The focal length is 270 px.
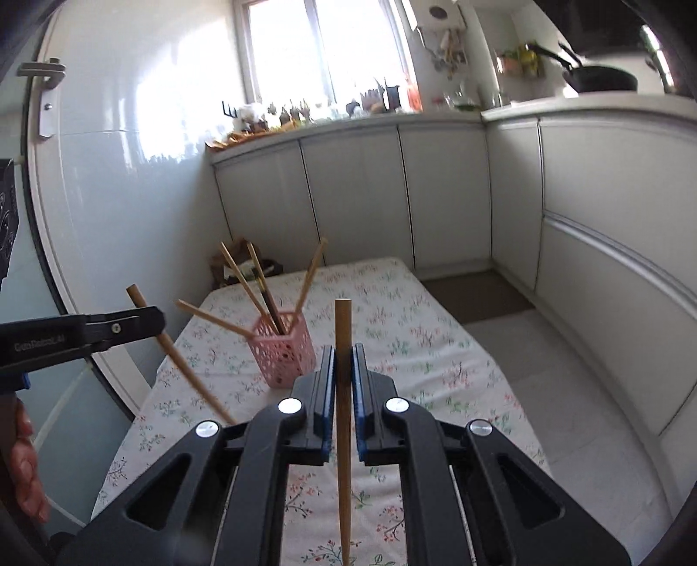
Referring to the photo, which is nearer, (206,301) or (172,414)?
(172,414)

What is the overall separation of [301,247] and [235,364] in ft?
2.513

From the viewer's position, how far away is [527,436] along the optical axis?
22.0cm

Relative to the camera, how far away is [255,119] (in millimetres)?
1336

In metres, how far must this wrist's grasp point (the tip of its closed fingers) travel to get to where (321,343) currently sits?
0.351

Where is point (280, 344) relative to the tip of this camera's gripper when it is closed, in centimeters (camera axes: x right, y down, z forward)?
(-8.6, 3.7, 21.6)

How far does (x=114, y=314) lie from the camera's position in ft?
0.361

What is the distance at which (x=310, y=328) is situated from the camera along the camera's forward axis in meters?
0.521

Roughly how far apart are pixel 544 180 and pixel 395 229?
65.2cm

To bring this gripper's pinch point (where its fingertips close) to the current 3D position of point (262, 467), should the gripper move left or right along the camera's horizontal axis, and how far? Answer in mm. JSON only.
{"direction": "left", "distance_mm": 21}

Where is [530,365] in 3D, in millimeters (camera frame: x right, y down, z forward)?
(574, 238, 657)

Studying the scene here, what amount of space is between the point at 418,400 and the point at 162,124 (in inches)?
40.78

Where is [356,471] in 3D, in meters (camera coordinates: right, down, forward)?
(0.014, 0.200, 0.244)

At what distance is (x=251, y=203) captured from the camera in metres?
1.062

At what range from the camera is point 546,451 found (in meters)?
0.406

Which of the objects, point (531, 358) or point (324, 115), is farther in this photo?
point (324, 115)

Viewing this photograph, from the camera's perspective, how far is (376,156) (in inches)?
38.52

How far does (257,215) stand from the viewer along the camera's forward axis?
108.5 centimetres

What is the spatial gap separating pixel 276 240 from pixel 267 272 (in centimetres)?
28.5

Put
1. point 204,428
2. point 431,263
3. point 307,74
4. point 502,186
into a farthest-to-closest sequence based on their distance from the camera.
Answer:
point 307,74 > point 431,263 > point 502,186 > point 204,428

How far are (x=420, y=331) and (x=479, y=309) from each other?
65.8cm

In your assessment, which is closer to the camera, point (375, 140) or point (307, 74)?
point (375, 140)

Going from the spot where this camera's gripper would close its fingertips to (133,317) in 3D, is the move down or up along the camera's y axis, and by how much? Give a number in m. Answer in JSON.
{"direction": "up", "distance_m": 0.020}

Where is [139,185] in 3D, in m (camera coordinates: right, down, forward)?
(-0.574, -0.290, 0.550)

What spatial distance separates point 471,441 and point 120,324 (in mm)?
166

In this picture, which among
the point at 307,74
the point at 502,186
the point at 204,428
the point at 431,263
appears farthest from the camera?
the point at 307,74

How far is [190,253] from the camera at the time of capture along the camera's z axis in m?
0.804
